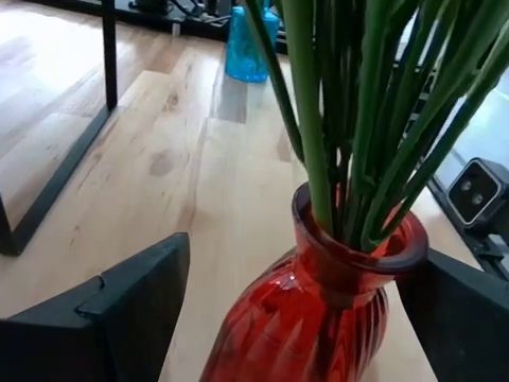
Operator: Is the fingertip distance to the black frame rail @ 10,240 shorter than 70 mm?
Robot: no
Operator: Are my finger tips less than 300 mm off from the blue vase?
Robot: no
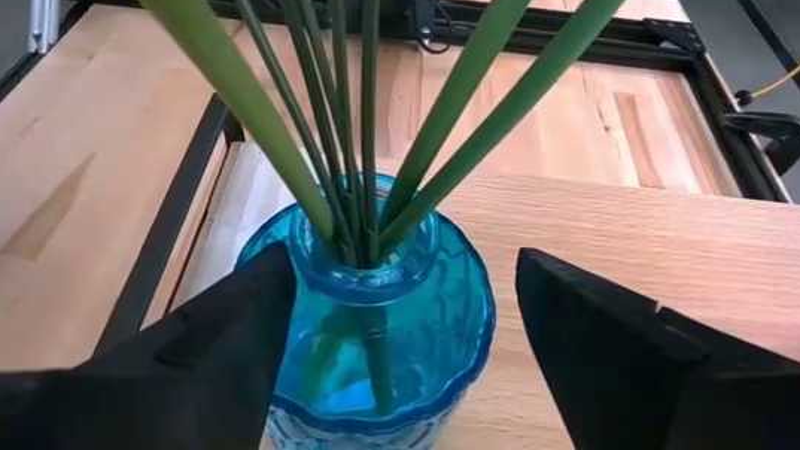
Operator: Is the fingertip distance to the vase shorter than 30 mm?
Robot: yes
